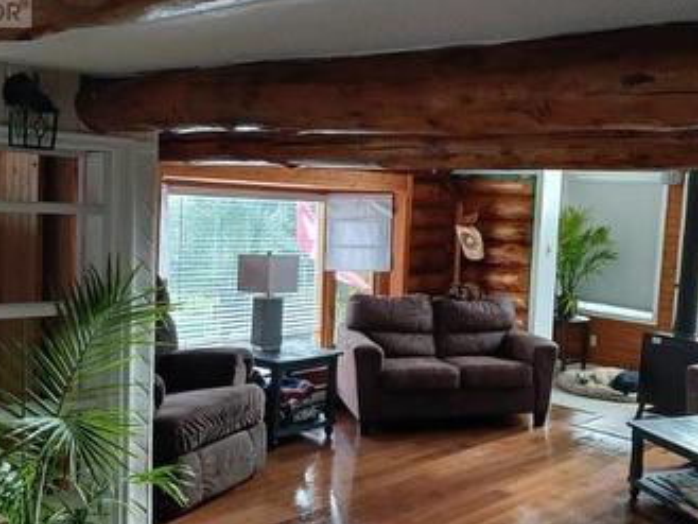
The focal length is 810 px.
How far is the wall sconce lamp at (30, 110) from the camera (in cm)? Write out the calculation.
Edges: (26, 71), (36, 149)
Actual size ≈ 26.0 cm
Size in the image = √((36 − 26)² + (149 − 71)²) = 79 px
Distance = focal length × actual size / size in the image = 810 × 26.0 / 79 = 266.6 cm
